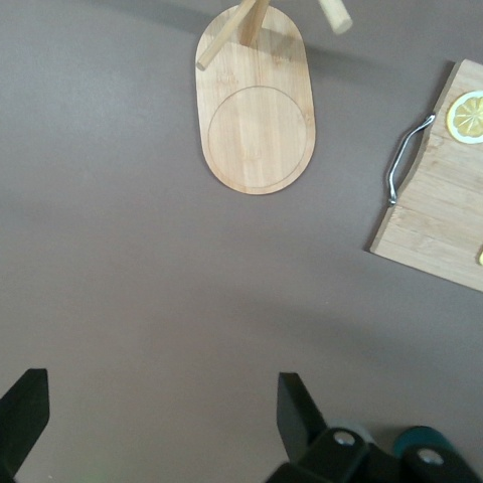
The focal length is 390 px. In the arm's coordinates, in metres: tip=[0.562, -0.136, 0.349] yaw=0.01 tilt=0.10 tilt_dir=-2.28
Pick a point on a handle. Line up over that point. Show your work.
Handle: pixel (340, 27)
Going straight down, the gripper lands at: (197, 249)
Error right in the image ≈ 0.091 m
Error up in the image ≈ 0.168 m
Image right, in the arm's axes = (cos(yaw), sin(yaw)) = (cos(0.01), sin(0.01)) = (1.000, 0.010)
Image up, in the arm's axes = (-sin(yaw), cos(yaw)) = (-0.010, 1.000)
Move = error right × image right + error up × image up = 0.091 × (1.000, 0.010) + 0.168 × (-0.010, 1.000) = (0.089, 0.169) m
New position = tip + move = (0.562, -0.136) + (0.089, 0.169) = (0.651, 0.033) m
Length of the move = √(0.089² + 0.169²) = 0.191 m
Lined up to begin with (within 0.02 m)? 0.191 ≥ 0.02, so no
